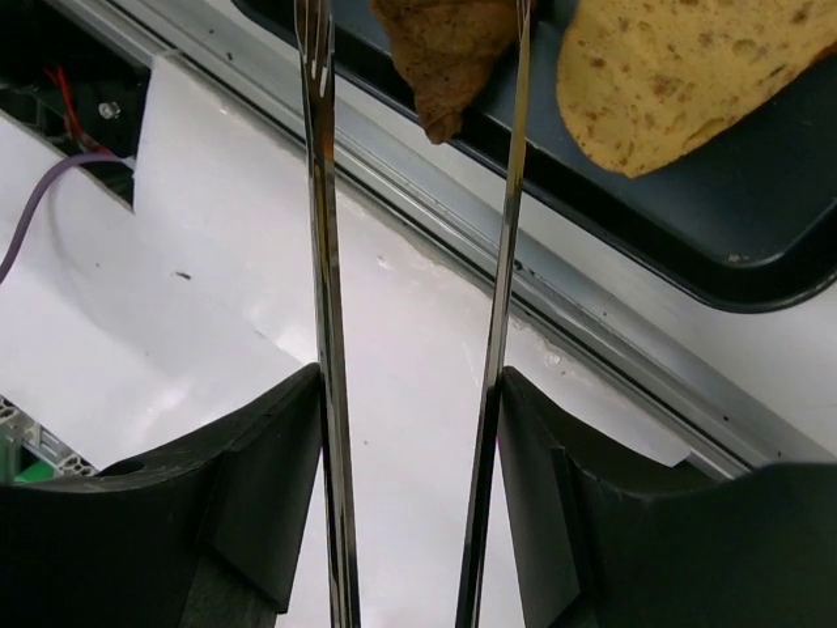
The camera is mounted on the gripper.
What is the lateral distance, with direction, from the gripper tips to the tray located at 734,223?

15.1 cm right

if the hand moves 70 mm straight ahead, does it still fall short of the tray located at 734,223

yes

